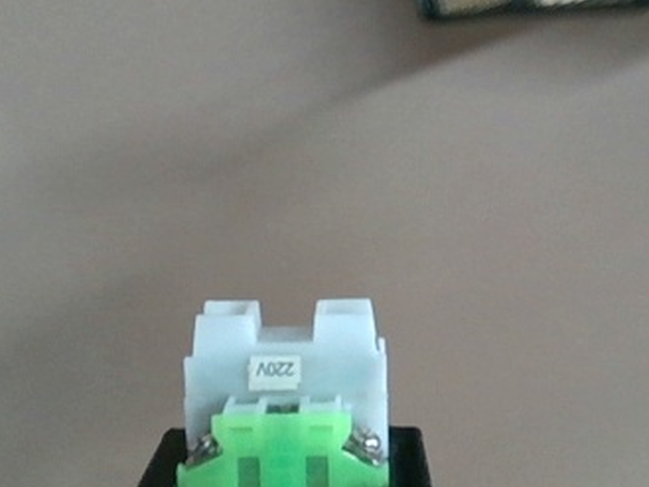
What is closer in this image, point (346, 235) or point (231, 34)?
point (231, 34)

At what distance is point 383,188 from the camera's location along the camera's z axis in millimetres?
422

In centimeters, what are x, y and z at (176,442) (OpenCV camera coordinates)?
(-2.9, 3.9, 15.7)

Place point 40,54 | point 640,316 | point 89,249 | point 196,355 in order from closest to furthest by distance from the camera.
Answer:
point 196,355
point 40,54
point 89,249
point 640,316

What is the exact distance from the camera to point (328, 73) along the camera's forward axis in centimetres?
40.2

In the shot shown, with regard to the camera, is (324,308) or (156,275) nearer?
(324,308)

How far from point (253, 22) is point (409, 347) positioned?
8.02 inches

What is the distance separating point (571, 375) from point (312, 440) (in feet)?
1.20

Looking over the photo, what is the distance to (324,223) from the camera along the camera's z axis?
425mm

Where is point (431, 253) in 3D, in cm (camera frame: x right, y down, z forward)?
(6.0, 0.5, 43.4)

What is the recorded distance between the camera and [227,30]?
39.2 centimetres

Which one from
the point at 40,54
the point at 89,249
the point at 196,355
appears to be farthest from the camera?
the point at 89,249

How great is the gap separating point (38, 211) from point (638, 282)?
342mm

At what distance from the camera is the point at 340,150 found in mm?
414

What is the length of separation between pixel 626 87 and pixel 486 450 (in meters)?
0.23

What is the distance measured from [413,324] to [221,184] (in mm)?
136

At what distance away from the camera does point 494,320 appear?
44.8cm

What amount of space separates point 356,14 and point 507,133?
0.11 m

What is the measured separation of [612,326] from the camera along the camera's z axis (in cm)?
45.5

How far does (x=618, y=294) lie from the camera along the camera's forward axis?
1.475 ft

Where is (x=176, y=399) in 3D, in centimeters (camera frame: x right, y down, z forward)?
(-8.4, 8.8, 44.7)

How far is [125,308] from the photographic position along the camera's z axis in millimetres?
430

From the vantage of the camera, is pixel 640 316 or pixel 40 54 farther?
pixel 640 316
